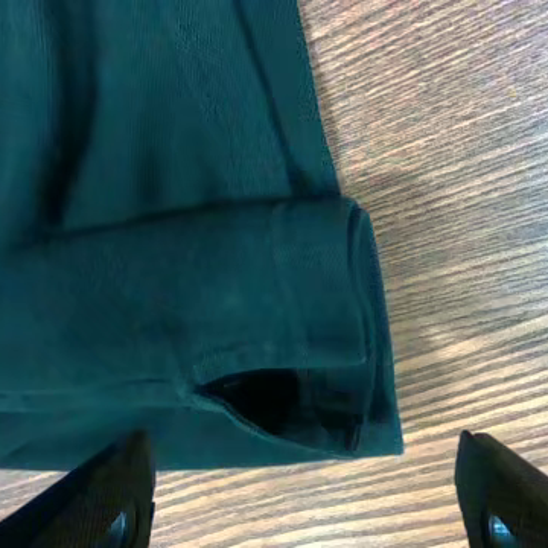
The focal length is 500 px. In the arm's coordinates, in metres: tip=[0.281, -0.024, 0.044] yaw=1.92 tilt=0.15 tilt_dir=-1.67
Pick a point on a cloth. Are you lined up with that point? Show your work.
Cloth: pixel (105, 264)
Spot straight below the gripper: (339, 341)
Error right in the image ≈ -0.071 m
Error up in the image ≈ 0.016 m
Image right, in the arm's axes = (cos(yaw), sin(yaw)) = (cos(1.92), sin(1.92)) = (-0.342, 0.940)
Image up, in the arm's axes = (-sin(yaw), cos(yaw)) = (-0.940, -0.342)
Move = error right * image right + error up * image up = -0.071 * (-0.342, 0.940) + 0.016 * (-0.940, -0.342) = (0.009, -0.072) m
Target = tip + move = (0.281, -0.024) + (0.009, -0.072) = (0.290, -0.096) m
Length of the move = sqrt(0.009^2 + (-0.072)^2) = 0.073 m
Lined up (within 0.02 m)? 0.073 >= 0.02, so no
